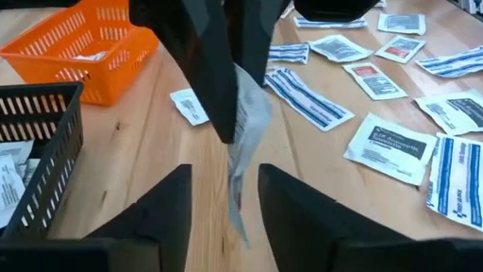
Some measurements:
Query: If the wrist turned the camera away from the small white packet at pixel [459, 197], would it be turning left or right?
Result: left
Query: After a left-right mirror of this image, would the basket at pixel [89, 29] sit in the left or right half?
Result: right
